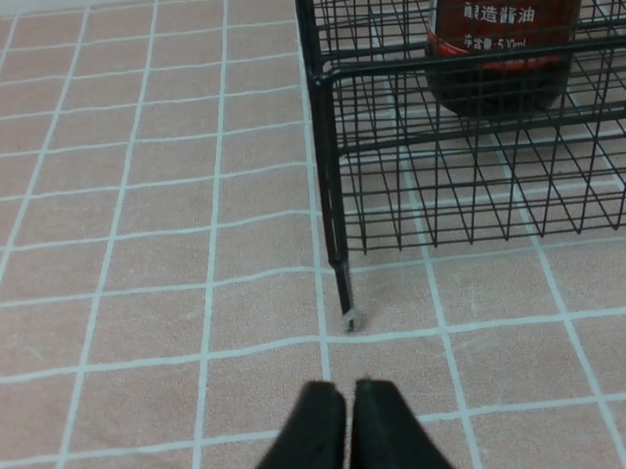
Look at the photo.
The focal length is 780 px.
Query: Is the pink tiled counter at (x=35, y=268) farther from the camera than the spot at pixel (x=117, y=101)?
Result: No
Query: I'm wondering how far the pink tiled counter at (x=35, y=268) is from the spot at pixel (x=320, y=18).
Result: Around 26.5 cm
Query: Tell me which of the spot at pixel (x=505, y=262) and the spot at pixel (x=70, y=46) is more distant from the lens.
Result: The spot at pixel (x=70, y=46)
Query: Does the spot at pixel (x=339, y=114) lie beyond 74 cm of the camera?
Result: No
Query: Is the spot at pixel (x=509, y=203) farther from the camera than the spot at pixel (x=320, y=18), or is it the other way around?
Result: The spot at pixel (x=320, y=18)
